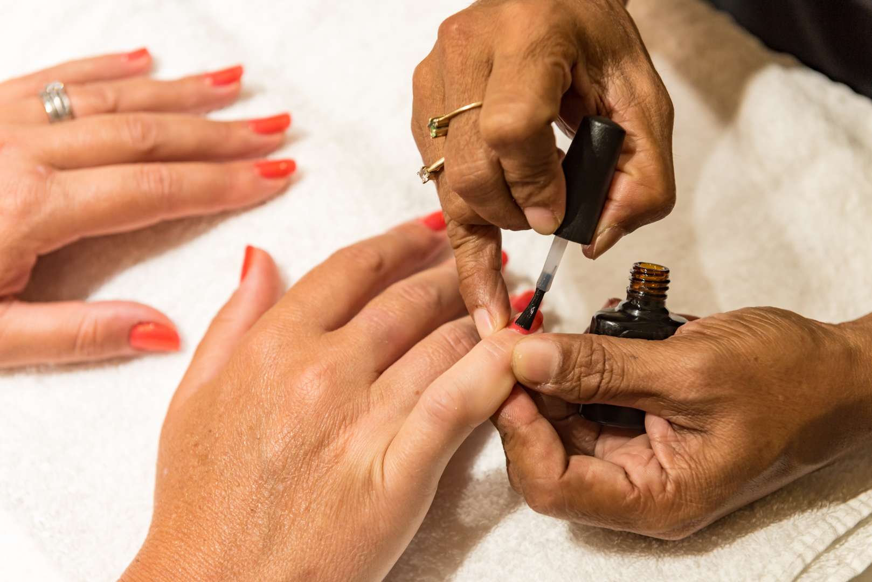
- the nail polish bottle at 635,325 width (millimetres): 27
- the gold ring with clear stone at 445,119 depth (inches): 12
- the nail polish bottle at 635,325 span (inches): 2
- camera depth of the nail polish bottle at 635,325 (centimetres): 32
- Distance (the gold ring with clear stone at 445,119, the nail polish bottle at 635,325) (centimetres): 9
